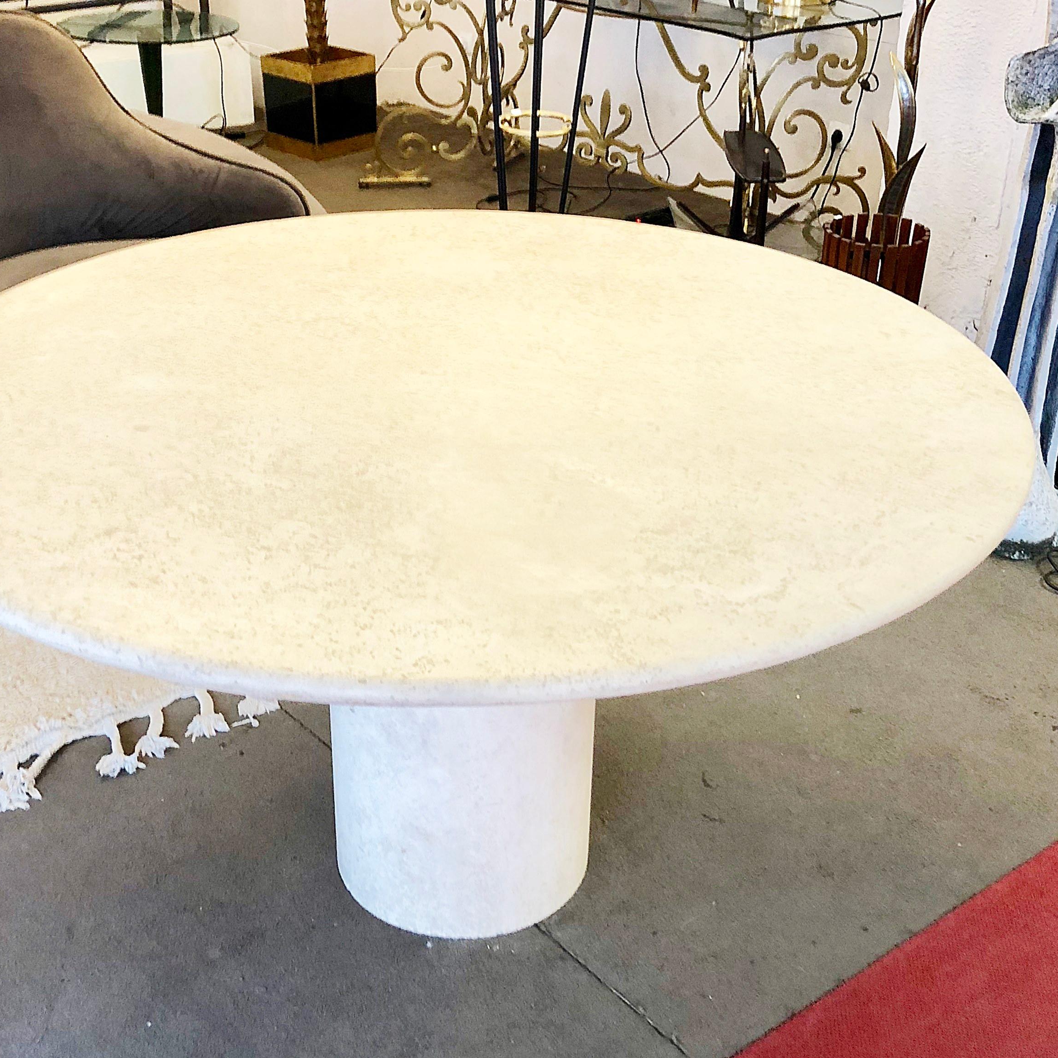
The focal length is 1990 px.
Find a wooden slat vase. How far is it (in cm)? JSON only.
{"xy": [879, 251], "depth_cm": 368.7}
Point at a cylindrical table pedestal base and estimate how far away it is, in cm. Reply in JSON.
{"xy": [463, 813], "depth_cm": 276.3}
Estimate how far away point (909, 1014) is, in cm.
277.0
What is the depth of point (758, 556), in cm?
237.3
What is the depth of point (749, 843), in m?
2.995
